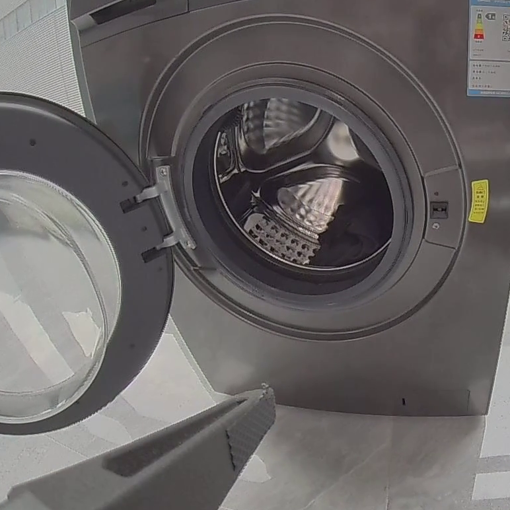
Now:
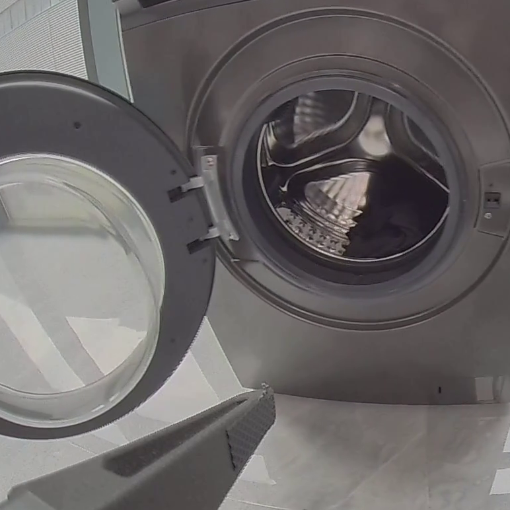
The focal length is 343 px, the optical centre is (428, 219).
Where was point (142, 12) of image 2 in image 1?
[97, 28]
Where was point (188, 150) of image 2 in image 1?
[143, 161]
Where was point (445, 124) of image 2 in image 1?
[384, 130]
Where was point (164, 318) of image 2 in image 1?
[121, 324]
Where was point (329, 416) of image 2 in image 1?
[296, 423]
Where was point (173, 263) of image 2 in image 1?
[128, 271]
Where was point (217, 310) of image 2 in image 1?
[185, 316]
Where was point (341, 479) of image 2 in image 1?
[303, 487]
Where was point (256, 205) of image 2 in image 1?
[212, 213]
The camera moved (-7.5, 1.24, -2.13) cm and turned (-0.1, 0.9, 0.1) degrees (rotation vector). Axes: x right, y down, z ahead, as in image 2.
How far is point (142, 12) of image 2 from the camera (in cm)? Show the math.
In image 1: (97, 28)
Lens distortion: too large to triangulate
Depth by eye ≈ 31.1 cm
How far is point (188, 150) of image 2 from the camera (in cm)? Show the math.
In image 1: (143, 161)
Lens distortion: too large to triangulate
Depth by eye ≈ 40.7 cm
